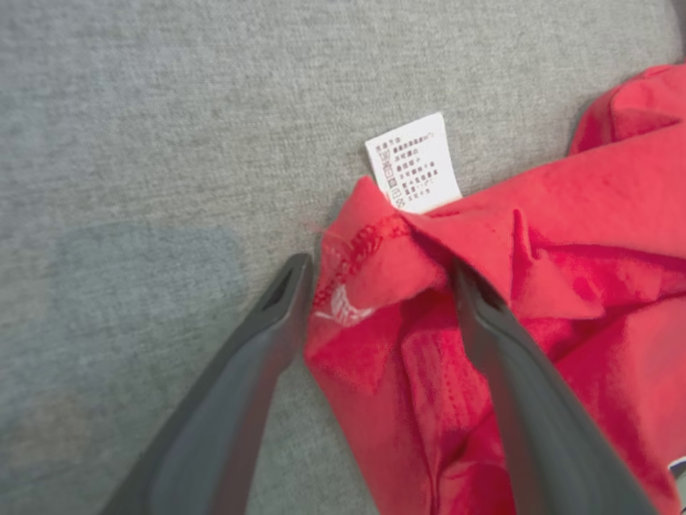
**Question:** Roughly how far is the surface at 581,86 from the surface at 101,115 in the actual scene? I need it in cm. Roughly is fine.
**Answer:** 15 centimetres

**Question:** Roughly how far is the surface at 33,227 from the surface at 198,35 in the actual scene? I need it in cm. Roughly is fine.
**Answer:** 5 centimetres

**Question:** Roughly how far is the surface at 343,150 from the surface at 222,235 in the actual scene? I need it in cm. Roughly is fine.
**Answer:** 4 centimetres

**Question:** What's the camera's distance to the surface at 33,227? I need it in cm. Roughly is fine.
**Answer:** 7 centimetres

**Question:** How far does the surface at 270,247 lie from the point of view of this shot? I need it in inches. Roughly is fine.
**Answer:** 3 inches

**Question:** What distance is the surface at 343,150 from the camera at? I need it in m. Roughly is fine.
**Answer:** 0.09 metres

